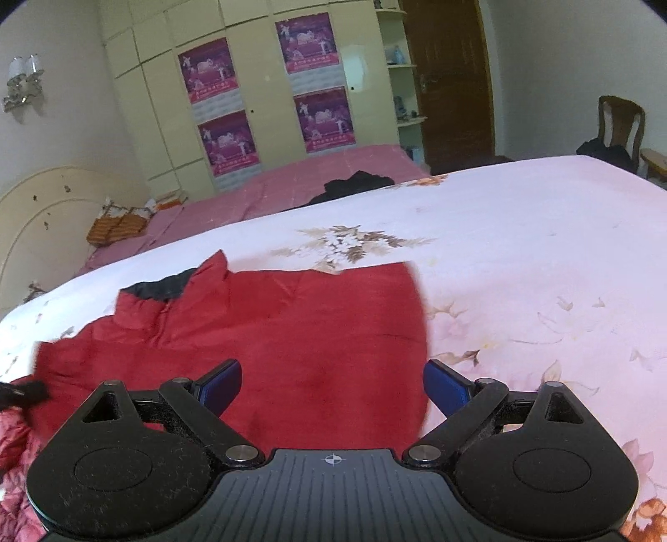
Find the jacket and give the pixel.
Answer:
(292,334)

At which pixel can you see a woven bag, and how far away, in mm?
(117, 225), 1440 mm

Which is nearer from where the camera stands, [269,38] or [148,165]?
[269,38]

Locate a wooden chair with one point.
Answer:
(617, 125)

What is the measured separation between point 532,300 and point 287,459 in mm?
278

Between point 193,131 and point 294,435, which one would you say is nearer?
point 294,435

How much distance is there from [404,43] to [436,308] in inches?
111.63

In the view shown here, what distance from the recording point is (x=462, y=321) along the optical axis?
0.844 ft

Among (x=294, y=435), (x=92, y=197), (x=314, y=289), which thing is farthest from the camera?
(x=92, y=197)

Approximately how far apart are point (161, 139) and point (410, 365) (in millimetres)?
2492

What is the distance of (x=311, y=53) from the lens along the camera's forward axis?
1729mm

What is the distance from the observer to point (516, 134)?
7.761ft

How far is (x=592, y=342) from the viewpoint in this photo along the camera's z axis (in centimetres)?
19.1

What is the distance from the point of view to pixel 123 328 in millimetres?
320

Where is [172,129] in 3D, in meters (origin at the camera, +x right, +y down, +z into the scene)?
(-1.222, -1.207, 1.884)

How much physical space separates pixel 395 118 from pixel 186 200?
1.75 metres

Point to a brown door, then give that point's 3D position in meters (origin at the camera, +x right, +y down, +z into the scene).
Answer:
(450, 79), at (1.078, -1.948, 2.249)

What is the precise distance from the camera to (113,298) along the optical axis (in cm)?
42.9

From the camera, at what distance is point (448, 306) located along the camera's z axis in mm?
276

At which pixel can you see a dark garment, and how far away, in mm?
(354, 184), 1027 mm

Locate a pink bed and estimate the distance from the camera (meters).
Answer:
(313, 184), 1.379 meters

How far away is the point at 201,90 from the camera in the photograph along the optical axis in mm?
1762

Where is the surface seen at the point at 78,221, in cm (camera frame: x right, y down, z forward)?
(-140.8, -37.8, 124.3)
